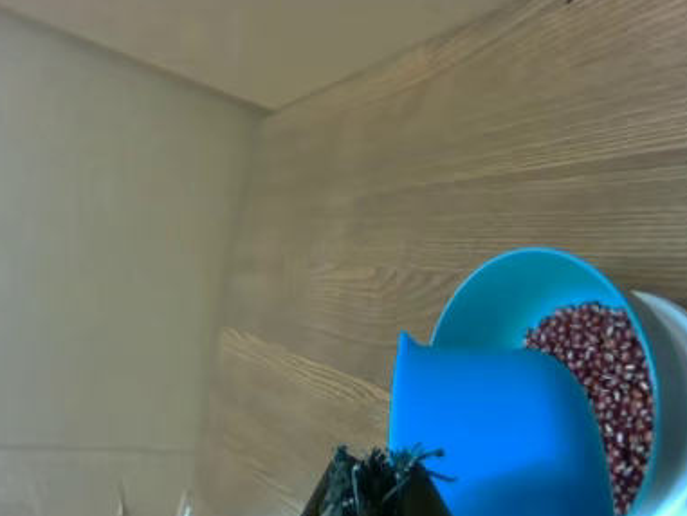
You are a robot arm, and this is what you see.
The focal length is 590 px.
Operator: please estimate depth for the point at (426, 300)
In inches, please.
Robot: 21.9
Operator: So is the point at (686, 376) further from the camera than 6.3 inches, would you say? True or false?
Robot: true
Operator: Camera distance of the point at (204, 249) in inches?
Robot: 40.8
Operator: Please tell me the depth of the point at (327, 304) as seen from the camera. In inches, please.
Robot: 28.6
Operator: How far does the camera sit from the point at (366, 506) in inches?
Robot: 2.9
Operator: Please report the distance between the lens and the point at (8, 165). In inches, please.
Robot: 34.5
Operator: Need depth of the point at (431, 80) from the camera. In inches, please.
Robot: 24.3
